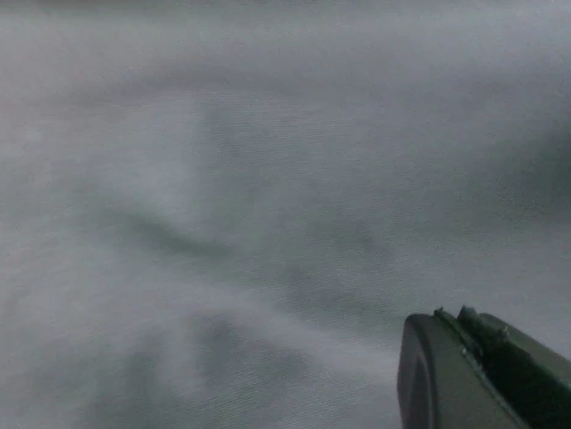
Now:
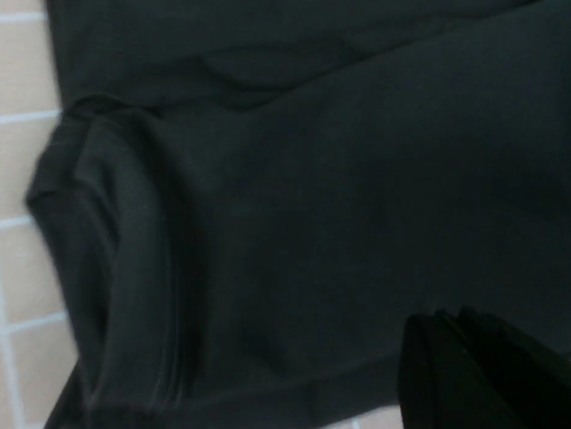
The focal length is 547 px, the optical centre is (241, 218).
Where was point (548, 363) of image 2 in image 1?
on the gripper
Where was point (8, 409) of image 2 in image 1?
out of view
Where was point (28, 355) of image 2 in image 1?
out of view
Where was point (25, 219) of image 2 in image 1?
out of view
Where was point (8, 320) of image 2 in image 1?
out of view
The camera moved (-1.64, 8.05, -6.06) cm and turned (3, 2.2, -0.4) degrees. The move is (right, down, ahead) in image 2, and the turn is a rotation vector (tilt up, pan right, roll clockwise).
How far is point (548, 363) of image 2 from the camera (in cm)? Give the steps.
Match in image 1: it moves with the camera, so can't triangulate
Depth by eye ~ 8.8 cm
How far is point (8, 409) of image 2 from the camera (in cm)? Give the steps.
Match in image 1: out of view, so can't triangulate
Depth by eye ~ 20.5 cm
